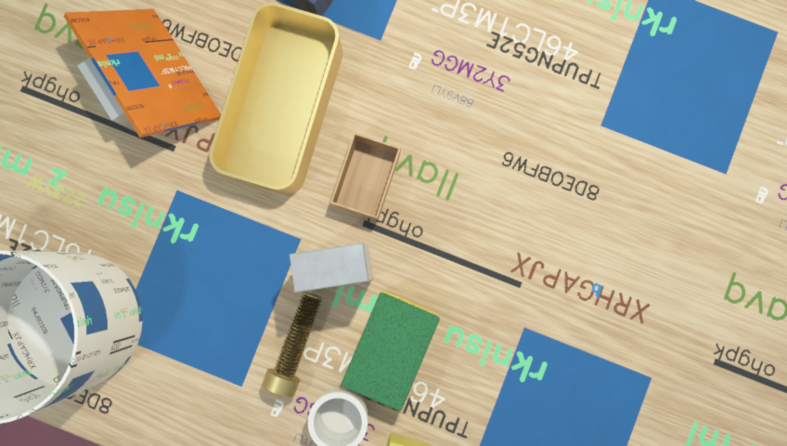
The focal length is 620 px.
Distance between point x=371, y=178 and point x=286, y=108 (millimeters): 104
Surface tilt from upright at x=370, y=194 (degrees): 90
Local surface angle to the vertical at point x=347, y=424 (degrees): 89
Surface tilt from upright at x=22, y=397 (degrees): 0
